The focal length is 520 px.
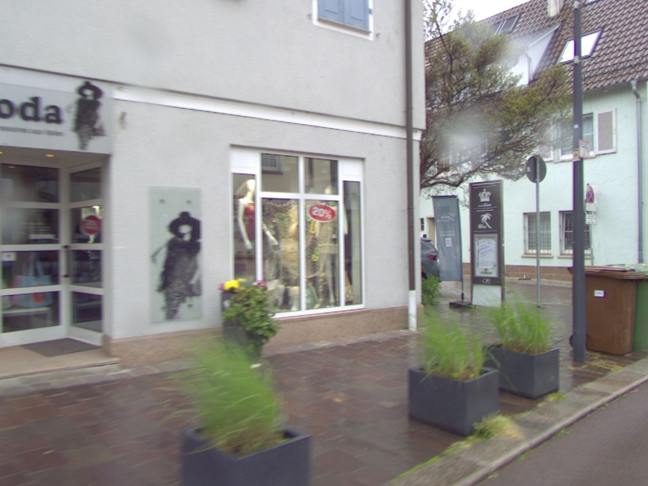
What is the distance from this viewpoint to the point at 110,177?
5.41 m

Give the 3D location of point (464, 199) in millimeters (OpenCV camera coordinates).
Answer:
(3038, -934, 11880)

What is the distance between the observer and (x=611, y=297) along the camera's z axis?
23.1 ft

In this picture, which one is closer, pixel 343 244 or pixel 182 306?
pixel 182 306

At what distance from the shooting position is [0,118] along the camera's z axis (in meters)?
4.66

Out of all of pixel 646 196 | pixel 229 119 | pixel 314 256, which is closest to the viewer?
pixel 229 119

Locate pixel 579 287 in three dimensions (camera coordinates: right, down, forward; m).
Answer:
(3.00, 0.50, 6.60)

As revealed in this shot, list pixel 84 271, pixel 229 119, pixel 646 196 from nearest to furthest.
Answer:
pixel 229 119, pixel 84 271, pixel 646 196

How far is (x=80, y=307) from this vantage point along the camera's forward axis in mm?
6587

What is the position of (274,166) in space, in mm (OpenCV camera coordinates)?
(-1112, -1614, 11257)

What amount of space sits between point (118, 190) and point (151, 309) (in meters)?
1.34

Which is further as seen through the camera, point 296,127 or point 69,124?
point 296,127

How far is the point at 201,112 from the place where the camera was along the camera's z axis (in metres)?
6.02

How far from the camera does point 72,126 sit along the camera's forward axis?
5.08m

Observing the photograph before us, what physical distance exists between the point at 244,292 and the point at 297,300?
1.71 meters

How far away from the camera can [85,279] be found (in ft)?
22.2

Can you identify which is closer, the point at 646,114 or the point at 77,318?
the point at 77,318

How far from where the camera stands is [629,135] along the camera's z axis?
17185mm

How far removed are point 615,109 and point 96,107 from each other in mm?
16943

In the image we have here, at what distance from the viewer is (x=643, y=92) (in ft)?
55.1

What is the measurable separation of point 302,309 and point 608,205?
14.2 metres

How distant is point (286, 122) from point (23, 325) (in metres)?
4.82

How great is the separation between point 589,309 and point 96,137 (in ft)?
21.0
